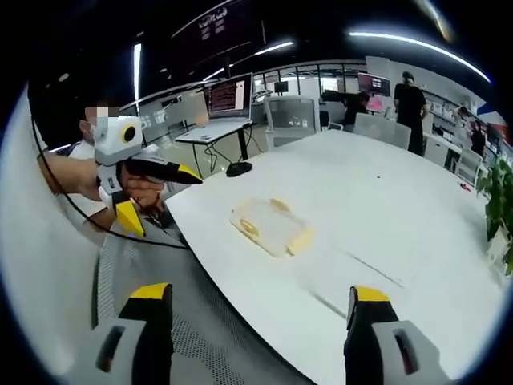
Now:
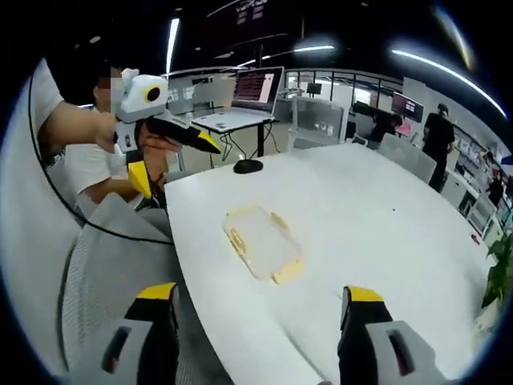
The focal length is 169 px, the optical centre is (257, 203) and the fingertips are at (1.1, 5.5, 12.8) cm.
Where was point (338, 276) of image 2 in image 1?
[345, 239]
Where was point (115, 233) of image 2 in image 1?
[137, 238]
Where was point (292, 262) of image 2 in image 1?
[300, 236]
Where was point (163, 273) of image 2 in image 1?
[187, 274]
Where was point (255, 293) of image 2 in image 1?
[274, 269]
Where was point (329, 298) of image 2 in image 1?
[342, 259]
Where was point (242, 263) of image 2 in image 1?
[257, 246]
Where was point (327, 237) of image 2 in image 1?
[325, 210]
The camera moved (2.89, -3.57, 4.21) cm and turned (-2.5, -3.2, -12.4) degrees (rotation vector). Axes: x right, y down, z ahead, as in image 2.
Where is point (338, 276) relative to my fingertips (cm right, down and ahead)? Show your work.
Match in image 1: (345, 239)
Lens distortion: too large to triangulate
Depth by eye ~ 26.4 cm
Right of the camera ~ 15.0 cm
Down from the camera ~ 13.4 cm
From the fingertips = (right, down, depth) - fingertips = (15.0, 13.4, 26.4) - (1.1, 5.5, 12.8) = (13.9, 7.9, 13.6) cm
Between the fingers? no
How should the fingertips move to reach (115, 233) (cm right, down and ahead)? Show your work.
Match in image 1: (137, 238)
Lens distortion: too large to triangulate
Depth by eye ~ 19.5 cm
Right of the camera ~ -22.3 cm
Down from the camera ~ 4.7 cm
From the fingertips = (right, down, depth) - fingertips = (-22.3, 4.7, 19.5) - (1.1, 5.5, 12.8) = (-23.4, -0.8, 6.7) cm
Between the fingers? no
